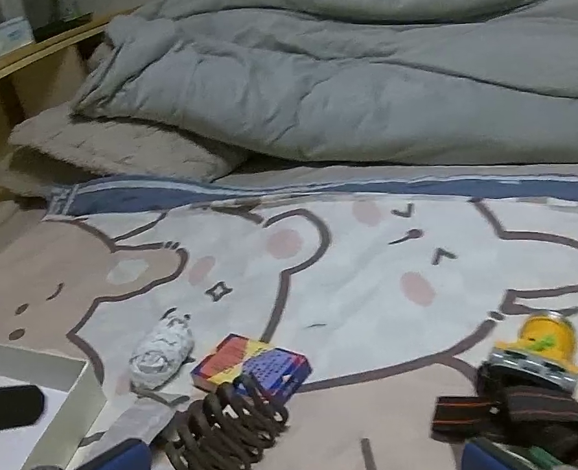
I'm checking: the beige folded blanket at pixel (119, 151) further than 39 cm from the camera? Reply YES or NO. YES
Compute the norm of the vector from the beige folded blanket at pixel (119, 151) to the clip at pixel (227, 437). A rough figure will do. Looks like 60 cm.
How much distance separates the camera from the clip at pixel (227, 437)? A rough figure will do. Maybe 32 cm.
Guess how far the surface at (337, 327) is from the lens. A rough figure will do. Around 44 cm.
Please estimate how far the surface at (337, 327) lies from the strap at pixel (514, 414). A rough figure will do. Straight line: 20 cm.
Is the surface at (433, 450) located more distant from the camera compared to the surface at (570, 34)? Reply YES or NO. NO
